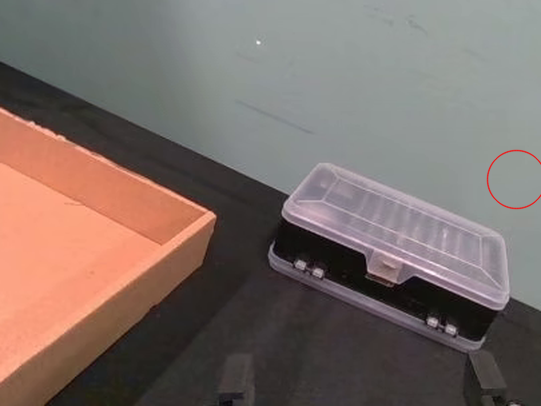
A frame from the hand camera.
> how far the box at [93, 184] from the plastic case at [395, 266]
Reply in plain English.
About 20.1 cm, straight-line.
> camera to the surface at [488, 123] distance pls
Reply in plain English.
60.6 cm or so.
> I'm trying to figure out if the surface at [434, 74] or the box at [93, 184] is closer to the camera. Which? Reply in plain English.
The box at [93, 184] is the nearer one.
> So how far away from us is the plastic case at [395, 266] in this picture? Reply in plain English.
Roughly 32.4 cm from the viewpoint.
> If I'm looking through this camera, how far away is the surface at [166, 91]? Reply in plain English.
That's 78.4 cm.
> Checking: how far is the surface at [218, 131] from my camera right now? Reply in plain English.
The depth is 77.3 cm.
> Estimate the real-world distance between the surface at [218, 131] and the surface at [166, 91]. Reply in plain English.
Looks like 9.8 cm.
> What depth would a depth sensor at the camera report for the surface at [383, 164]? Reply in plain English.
Around 68.4 cm.
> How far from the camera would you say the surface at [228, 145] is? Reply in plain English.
Roughly 77.6 cm.
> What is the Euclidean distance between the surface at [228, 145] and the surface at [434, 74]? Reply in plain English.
My estimate is 31.4 cm.
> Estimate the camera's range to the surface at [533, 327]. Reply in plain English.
Its depth is about 37.5 cm.
